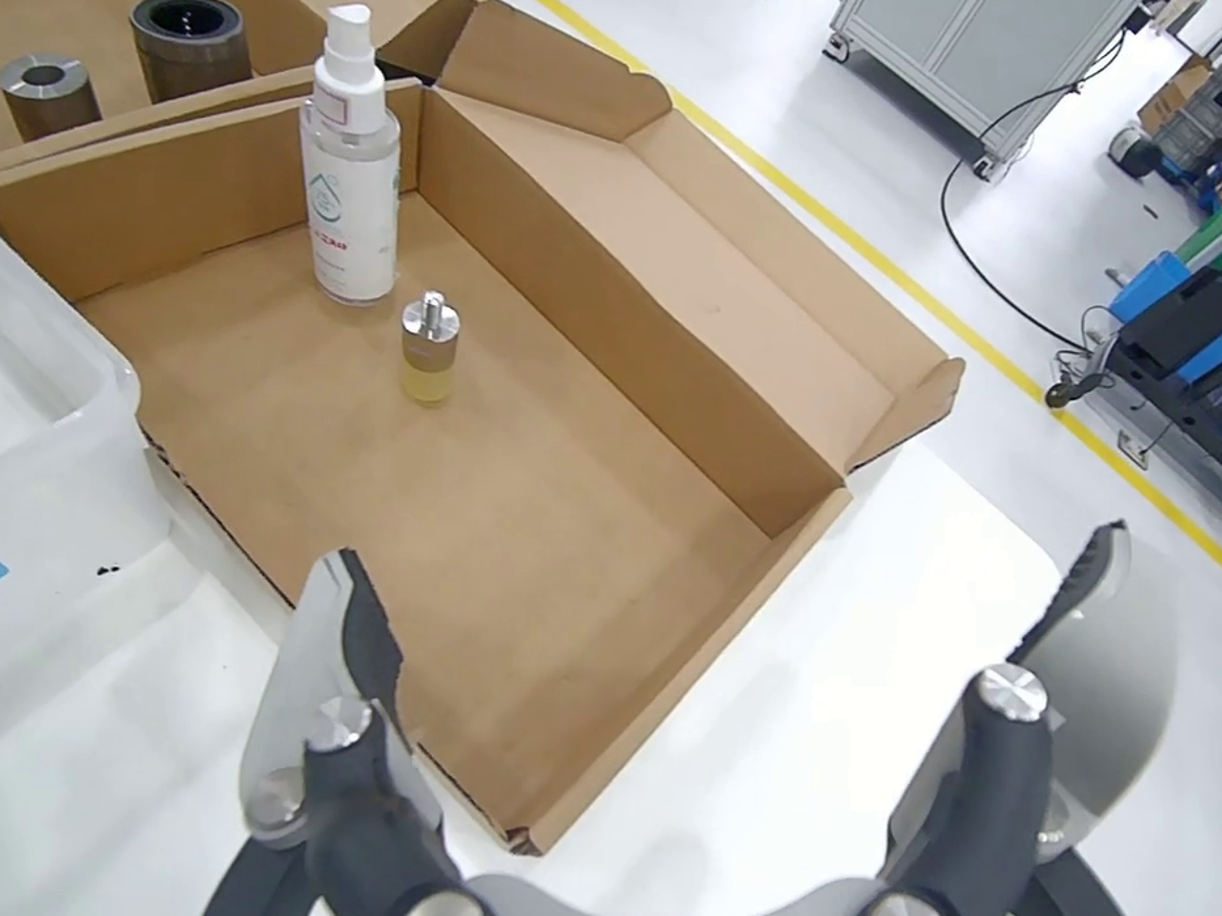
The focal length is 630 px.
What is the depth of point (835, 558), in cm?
37.3
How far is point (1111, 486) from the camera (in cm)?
168.0
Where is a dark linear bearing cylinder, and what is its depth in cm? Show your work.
Location: (192, 41)
Edges: (137, 53), (243, 26)
Size in the image = √((243 − 137)² + (53 − 26)²) = 109 px
True size ≈ 5.2 cm
Depth = focal length × true size / size in the image = 630 × 5.2 / 109 = 30.1 cm
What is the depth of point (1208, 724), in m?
1.366
